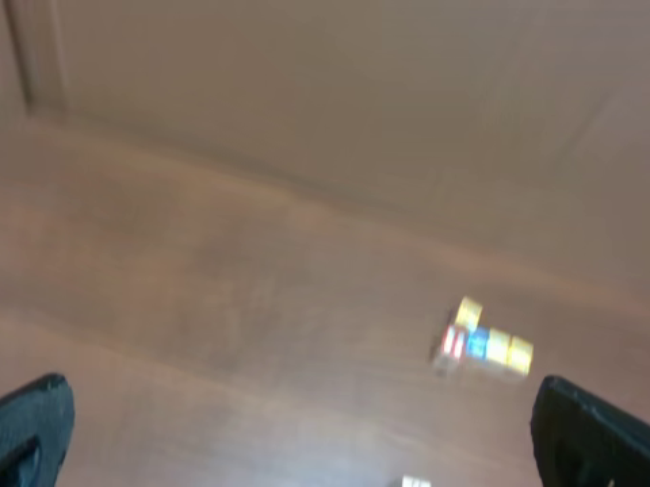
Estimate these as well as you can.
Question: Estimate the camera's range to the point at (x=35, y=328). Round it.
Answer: 48 cm

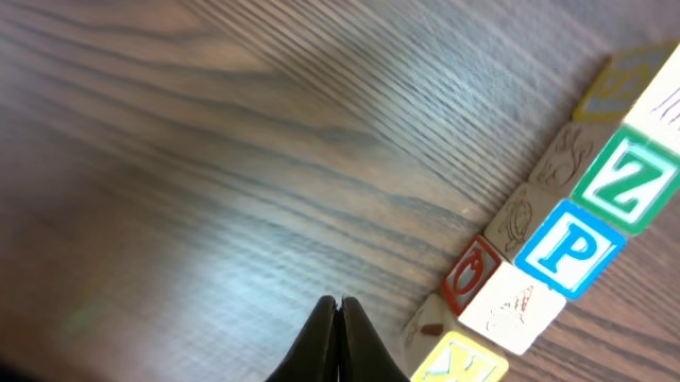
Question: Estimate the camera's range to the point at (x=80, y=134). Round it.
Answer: 15 cm

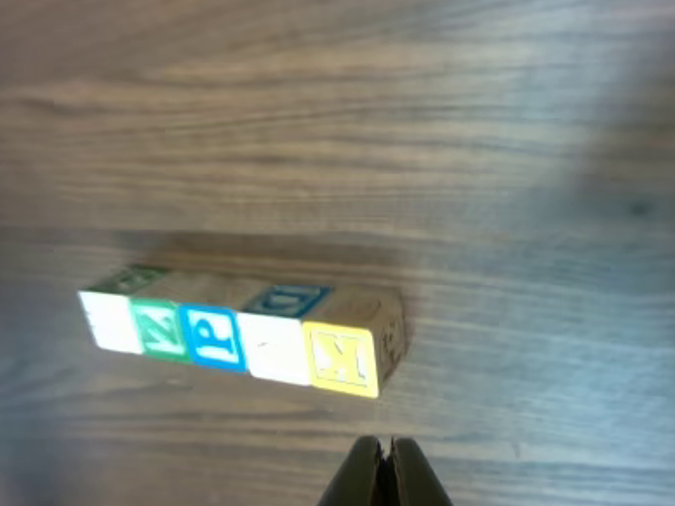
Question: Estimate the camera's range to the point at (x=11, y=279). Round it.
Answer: 37 cm

